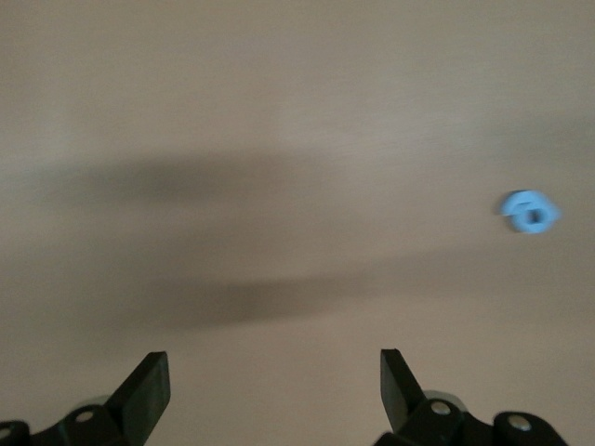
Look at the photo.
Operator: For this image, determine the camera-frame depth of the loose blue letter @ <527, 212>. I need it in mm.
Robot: around 249 mm
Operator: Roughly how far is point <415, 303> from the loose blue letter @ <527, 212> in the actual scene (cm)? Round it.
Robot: around 10 cm
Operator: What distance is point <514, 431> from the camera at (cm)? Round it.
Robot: around 9 cm
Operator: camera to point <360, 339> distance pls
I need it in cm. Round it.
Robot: around 27 cm
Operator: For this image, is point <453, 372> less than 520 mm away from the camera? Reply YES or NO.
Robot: YES
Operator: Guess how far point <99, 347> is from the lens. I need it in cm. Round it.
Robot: around 26 cm
